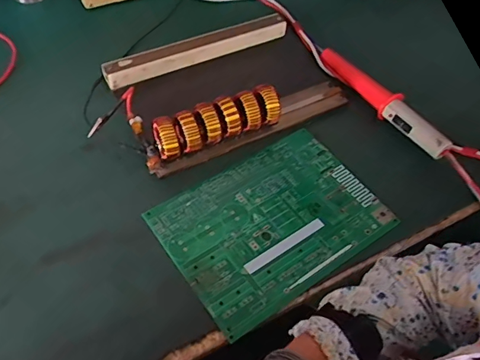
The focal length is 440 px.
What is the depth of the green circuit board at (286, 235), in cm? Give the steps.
Opposite edges: (186, 279), (347, 168)
True size ~ 23.6 cm
Size in pixels = sqrt((347 - 186)**2 + (279 - 168)**2) = 196 px
Distance = focal length * true size / size in pixels = 440 * 23.6 / 196 = 53.0 cm
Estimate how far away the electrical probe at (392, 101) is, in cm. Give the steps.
Opposite edges: (329, 48), (442, 157)
True size ~ 22.6 cm
Size in pixels = sqrt((442 - 329)**2 + (157 - 48)**2) = 157 px
Distance = focal length * true size / size in pixels = 440 * 22.6 / 157 = 63.3 cm
